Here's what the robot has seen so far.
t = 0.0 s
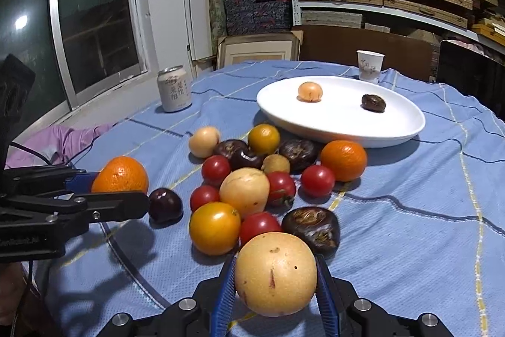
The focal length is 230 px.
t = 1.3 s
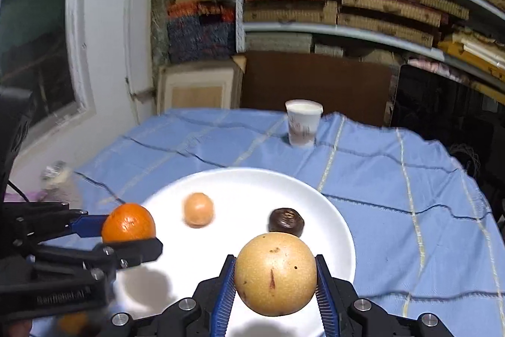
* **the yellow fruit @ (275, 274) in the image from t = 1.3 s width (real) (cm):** 3.8
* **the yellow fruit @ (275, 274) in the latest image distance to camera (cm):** 9.4
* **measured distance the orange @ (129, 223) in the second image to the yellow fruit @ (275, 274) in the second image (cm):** 11.5
